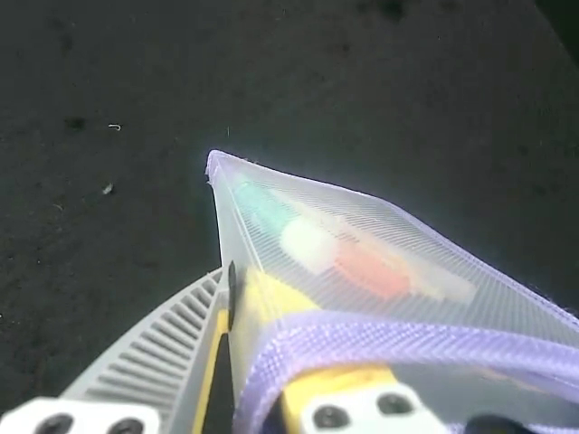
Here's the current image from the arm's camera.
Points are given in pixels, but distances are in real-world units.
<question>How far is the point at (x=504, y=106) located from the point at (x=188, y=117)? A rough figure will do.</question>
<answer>approx. 24 centimeters</answer>
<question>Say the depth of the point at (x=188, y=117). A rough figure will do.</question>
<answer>approx. 29 centimeters</answer>
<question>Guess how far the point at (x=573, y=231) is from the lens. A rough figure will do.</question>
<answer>approx. 32 centimeters</answer>
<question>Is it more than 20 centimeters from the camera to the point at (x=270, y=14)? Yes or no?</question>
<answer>yes</answer>
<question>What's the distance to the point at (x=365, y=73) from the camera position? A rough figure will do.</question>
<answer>approx. 31 centimeters</answer>
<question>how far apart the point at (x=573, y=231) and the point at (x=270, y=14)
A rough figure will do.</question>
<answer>approx. 28 centimeters</answer>
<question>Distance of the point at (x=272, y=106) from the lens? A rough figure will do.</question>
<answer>approx. 30 centimeters</answer>
